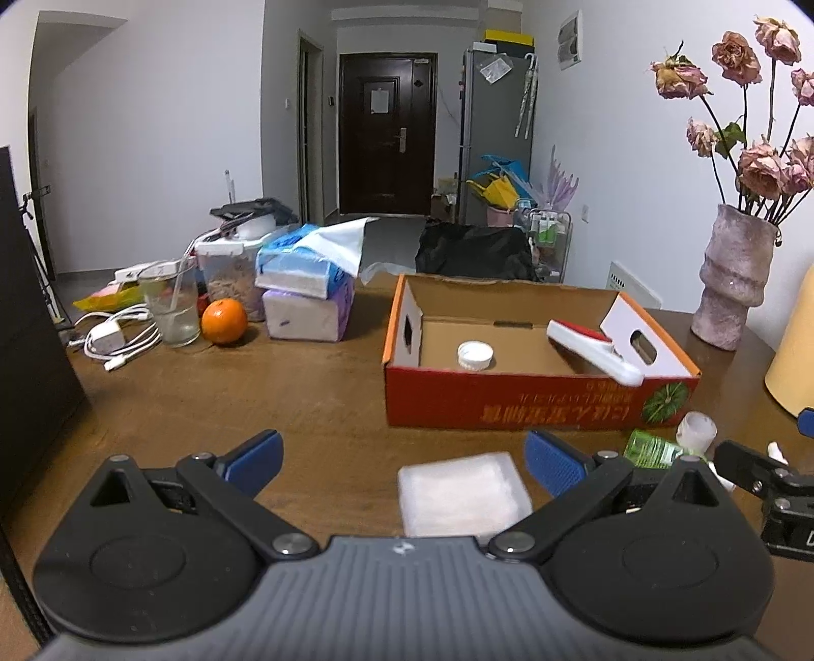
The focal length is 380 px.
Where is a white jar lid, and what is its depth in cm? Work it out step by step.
Position in the image: (476, 356)
Edges: (457, 356), (493, 356)
Size in the image = 493 - 457 = 36 px
Physical size ≈ 4.2 cm
Distance = focal length × physical size / size in the image = 380 × 4.2 / 36 = 44.3 cm
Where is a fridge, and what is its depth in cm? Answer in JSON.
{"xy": [490, 109], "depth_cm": 246.0}
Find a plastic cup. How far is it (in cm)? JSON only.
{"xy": [168, 285], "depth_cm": 41.9}
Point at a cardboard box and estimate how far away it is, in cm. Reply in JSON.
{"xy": [535, 384], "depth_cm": 31.1}
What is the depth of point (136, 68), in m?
1.827
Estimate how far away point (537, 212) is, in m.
1.854
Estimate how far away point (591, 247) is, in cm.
163.9
